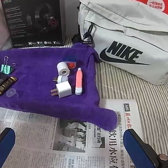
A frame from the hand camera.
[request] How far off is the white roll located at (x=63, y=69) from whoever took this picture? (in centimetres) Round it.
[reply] 32
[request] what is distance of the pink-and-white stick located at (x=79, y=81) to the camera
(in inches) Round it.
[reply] 12
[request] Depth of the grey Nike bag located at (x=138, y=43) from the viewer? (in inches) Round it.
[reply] 11
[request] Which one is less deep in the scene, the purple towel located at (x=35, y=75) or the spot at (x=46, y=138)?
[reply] spot at (x=46, y=138)
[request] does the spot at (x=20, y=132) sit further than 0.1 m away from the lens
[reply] yep
